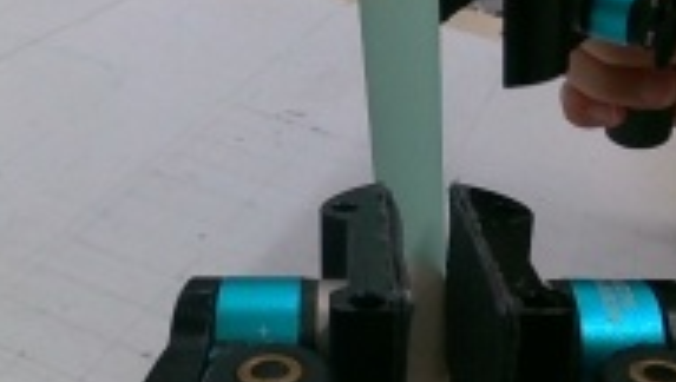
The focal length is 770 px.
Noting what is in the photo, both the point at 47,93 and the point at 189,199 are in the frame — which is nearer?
the point at 189,199

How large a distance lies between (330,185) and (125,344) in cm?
13.3

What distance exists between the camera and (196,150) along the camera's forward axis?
37.5 cm

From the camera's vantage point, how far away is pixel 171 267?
30.1cm

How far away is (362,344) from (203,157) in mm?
303

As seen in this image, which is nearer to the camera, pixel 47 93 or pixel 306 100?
pixel 47 93

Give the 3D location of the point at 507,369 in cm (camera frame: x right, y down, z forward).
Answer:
(1.7, 1.8, 7.7)

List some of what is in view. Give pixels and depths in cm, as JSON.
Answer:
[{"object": "spatula", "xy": [398, 19], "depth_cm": 11.8}]

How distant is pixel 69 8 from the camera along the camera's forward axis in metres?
0.494

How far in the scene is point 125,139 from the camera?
375mm

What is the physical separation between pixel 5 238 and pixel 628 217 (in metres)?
0.283

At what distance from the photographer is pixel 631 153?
1.413 ft

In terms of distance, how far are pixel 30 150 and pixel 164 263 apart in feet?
0.339

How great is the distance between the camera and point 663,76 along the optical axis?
0.816 feet

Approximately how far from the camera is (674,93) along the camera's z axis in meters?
0.251

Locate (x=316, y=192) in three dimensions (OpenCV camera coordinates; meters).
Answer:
(-0.010, 0.001, 0.358)

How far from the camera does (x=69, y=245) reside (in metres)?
0.304

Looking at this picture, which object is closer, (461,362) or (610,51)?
(461,362)
